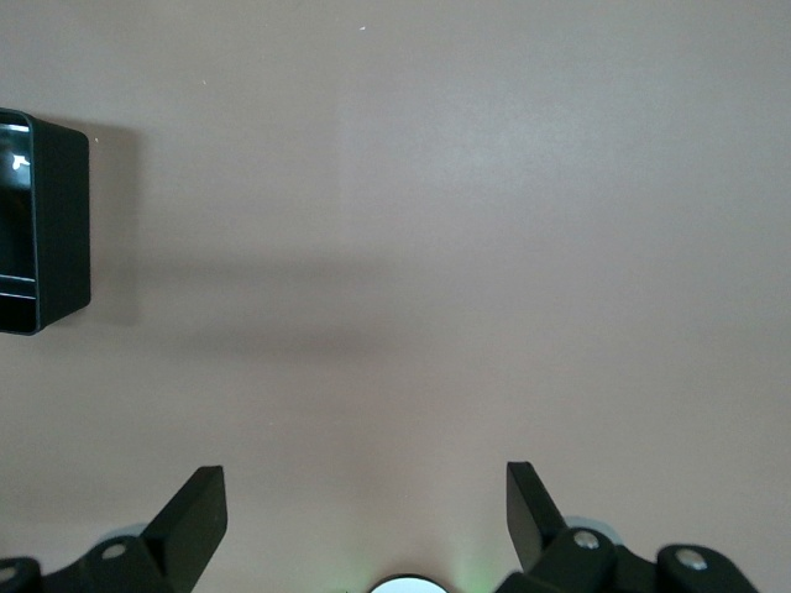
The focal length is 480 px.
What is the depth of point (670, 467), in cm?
65.2
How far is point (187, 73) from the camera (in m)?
0.563
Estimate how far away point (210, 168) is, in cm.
58.8
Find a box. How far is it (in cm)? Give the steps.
Position in the image: (56, 222)
Opposite edges: (45, 122), (45, 328)
Span in the image = 328 − 122 = 206 px
True span ≈ 22.8 cm
Depth = focal length × true span / span in the image = 480 × 22.8 / 206 = 53.1 cm
